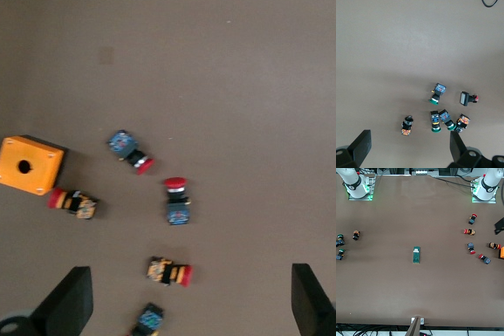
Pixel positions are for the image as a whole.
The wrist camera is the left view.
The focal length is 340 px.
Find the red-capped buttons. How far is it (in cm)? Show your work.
Pixel: (168, 271)
Endpoints: (149, 267), (190, 278)
Size in pixels = √((190 − 149)² + (278 − 267)²) = 42 px
Physical size ≈ 7.7 cm
Distance from the camera = focal length × physical size / size in pixels = 340 × 7.7 / 42 = 62.3 cm
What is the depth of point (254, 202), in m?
0.618
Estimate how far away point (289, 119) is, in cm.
60.7
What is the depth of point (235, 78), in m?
0.590
